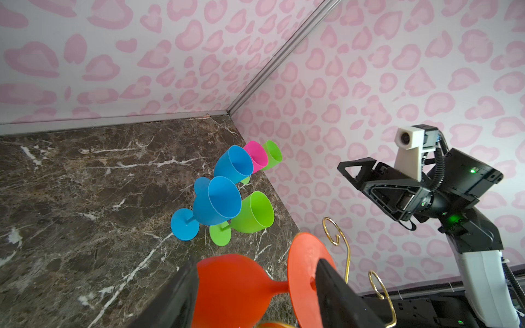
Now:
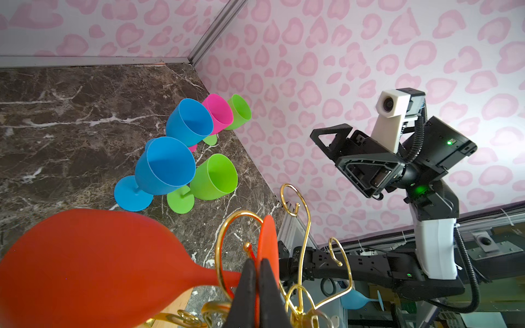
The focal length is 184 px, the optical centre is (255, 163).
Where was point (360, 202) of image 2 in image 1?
[395, 246]
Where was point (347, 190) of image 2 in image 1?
[379, 232]
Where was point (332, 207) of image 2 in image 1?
[364, 250]
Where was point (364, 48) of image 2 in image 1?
[384, 100]
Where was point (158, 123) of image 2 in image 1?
[204, 164]
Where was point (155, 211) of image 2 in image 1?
[200, 242]
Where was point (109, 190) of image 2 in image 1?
[167, 220]
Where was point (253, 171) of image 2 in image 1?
[282, 209]
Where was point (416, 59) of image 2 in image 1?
[436, 107]
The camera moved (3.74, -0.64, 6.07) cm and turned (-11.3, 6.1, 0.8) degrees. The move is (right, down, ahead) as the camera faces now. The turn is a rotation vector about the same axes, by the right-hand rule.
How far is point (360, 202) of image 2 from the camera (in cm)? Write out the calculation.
In image 1: (395, 246)
Lens distortion: small, but non-square pixels can throw off triangulation
Estimated depth ~ 78.0 cm
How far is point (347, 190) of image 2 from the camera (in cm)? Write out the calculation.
In image 1: (379, 232)
Lens distortion: small
Without the rotation = (379, 232) rotated by (11.3, -6.1, -0.8) degrees = (348, 189)
Shift in x = 348 - 347 = 1 px, too small to triangulate
Estimated depth ~ 77.9 cm
